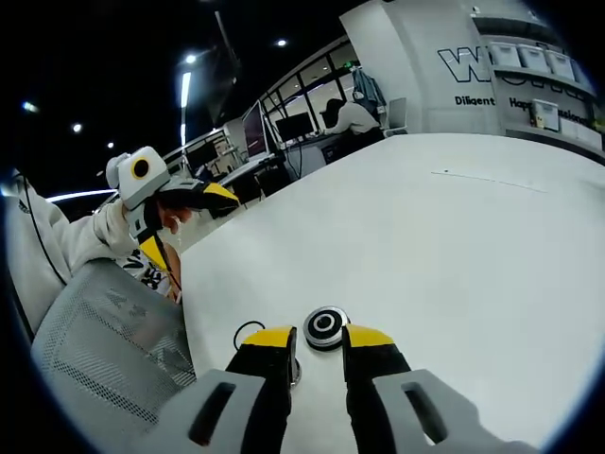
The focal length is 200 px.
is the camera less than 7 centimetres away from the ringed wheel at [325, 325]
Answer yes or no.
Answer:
no
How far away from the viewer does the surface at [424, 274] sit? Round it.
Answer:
19 centimetres
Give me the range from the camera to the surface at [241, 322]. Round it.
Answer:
22 centimetres
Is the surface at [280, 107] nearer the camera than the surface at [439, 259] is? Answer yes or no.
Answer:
no
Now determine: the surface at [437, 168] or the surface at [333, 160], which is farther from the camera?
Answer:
the surface at [333, 160]
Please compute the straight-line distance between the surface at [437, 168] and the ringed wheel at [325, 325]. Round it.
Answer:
45 centimetres
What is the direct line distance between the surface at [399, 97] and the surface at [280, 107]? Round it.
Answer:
326 centimetres
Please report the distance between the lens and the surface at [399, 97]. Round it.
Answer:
180 centimetres
